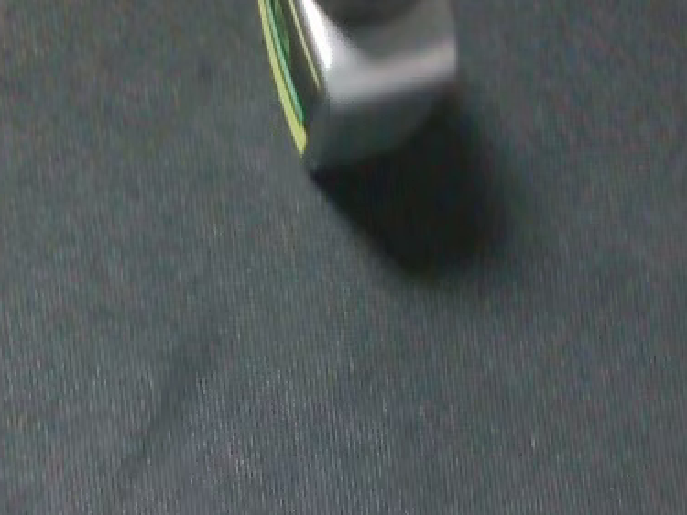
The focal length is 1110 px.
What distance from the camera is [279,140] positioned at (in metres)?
0.364

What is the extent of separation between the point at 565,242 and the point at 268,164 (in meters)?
0.101

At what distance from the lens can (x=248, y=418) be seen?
0.355 meters

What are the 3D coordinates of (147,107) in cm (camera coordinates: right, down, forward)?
(-6.3, -4.8, 36.1)

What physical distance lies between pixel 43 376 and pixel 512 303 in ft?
0.501

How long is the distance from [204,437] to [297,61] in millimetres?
129

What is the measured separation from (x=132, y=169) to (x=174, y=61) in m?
0.038

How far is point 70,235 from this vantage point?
354mm

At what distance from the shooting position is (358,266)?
363 millimetres

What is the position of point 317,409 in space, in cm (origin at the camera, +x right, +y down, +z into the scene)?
(-0.8, 4.9, 35.7)

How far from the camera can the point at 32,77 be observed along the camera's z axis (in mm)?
358

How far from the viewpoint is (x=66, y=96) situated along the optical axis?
358 millimetres

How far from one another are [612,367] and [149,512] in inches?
6.19

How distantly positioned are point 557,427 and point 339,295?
0.272 feet

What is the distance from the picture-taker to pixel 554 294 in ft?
1.208

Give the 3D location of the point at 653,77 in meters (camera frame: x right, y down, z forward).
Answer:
(0.102, -0.059, 0.378)

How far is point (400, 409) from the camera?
360 mm

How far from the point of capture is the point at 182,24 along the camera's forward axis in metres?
0.364
